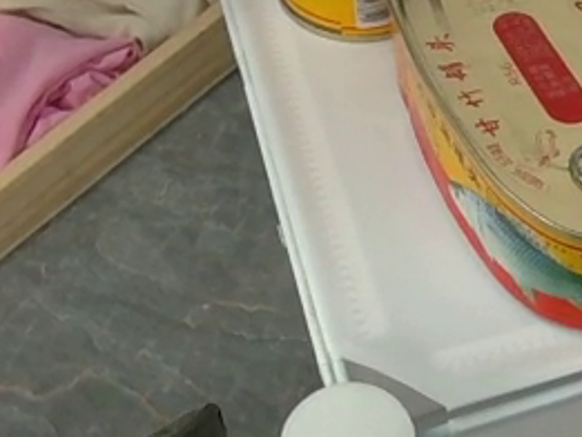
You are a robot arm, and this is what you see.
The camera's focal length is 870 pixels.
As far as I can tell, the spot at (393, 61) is 31.1 centimetres from the camera.
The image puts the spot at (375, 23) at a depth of 31.4 centimetres.
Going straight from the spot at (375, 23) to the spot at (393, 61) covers 1.5 centimetres.
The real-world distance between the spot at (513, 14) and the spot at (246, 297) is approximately 40.0 centimetres.
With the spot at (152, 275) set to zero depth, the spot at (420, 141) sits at -37.8 centimetres.
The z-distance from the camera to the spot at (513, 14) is 26.4 centimetres.
